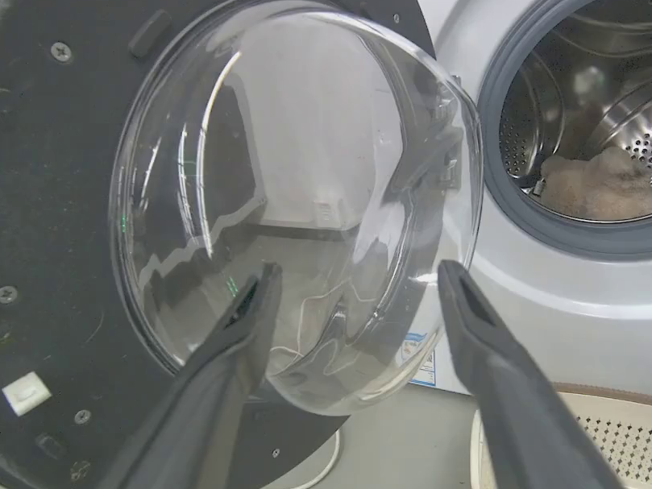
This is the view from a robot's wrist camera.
Operator: Work out whether the spot at pixel <404, 6> or the door near <13, 169> is the more distant one.
Robot: spot at pixel <404, 6>
Operator: What's the depth to the spot at pixel <279, 433> (cm)? Leave out the unit.
Robot: 32.6
Operator: Tell me which of the spot at pixel <267, 13> and the spot at pixel <599, 285> sits nearer to the lens.
Robot: spot at pixel <267, 13>
